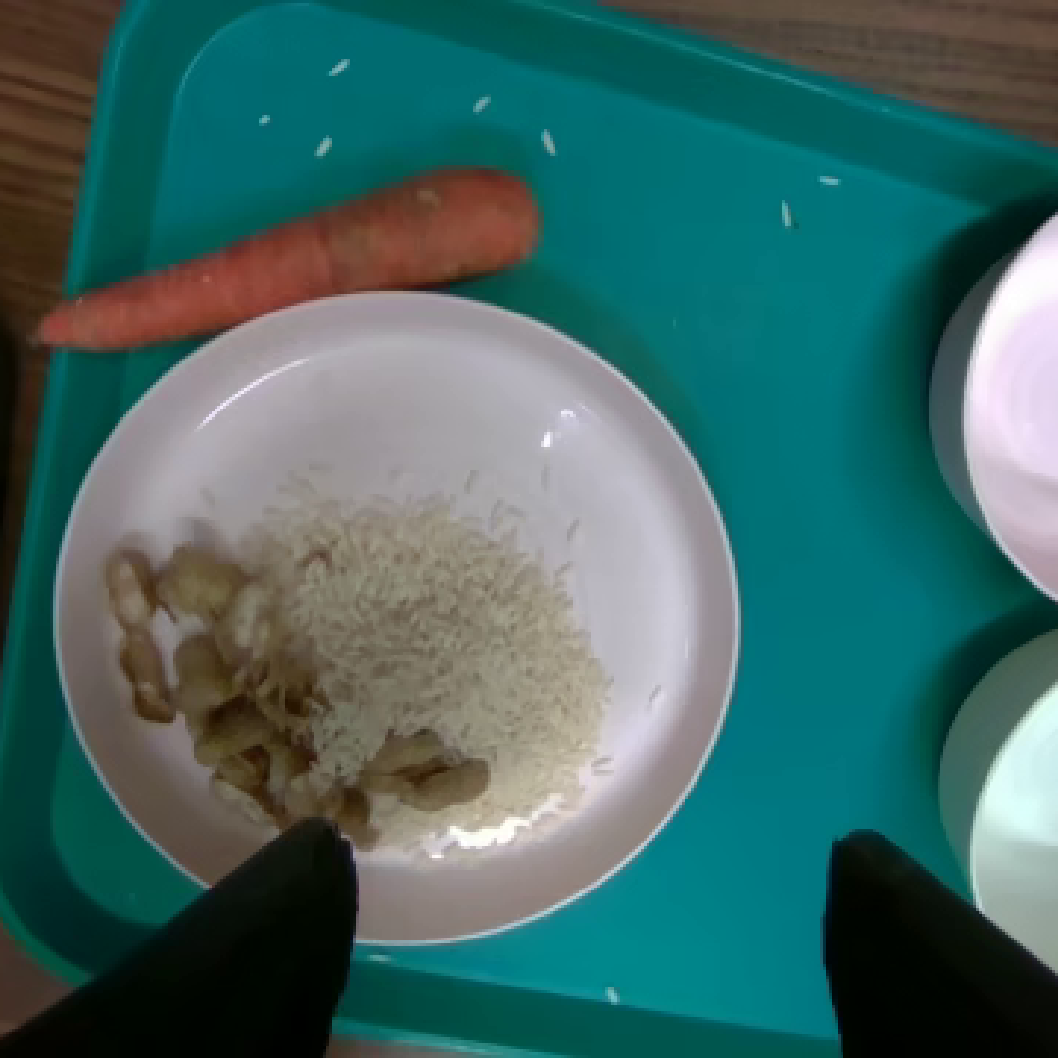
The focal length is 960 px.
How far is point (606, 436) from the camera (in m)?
0.266
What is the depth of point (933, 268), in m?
0.278
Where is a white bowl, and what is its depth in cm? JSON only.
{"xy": [386, 395], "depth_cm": 26.3}
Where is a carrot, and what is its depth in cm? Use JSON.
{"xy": [445, 230], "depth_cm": 23.7}
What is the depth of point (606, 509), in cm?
27.4
